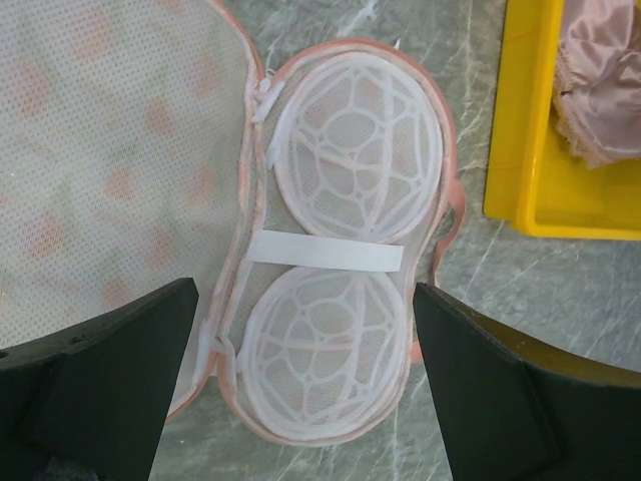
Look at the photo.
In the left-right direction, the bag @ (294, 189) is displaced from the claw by 1.3 centimetres left.
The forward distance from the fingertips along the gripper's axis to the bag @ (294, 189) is 13.1 centimetres.
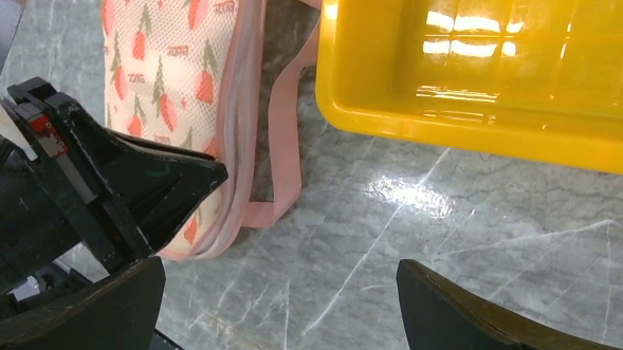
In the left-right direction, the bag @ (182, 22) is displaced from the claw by 7.3 centimetres left.
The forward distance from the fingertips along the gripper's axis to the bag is 20.6 centimetres.
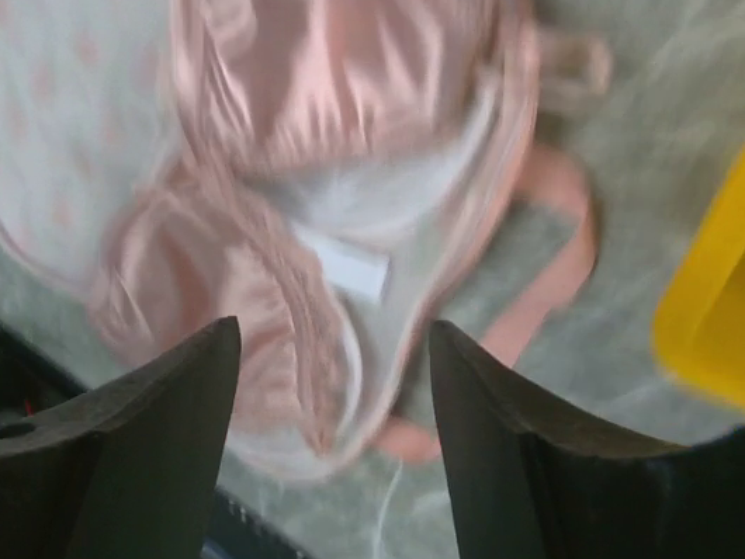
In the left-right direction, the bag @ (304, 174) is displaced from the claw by 1.8 centimetres left.
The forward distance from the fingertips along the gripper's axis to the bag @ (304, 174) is 12.1 centimetres.
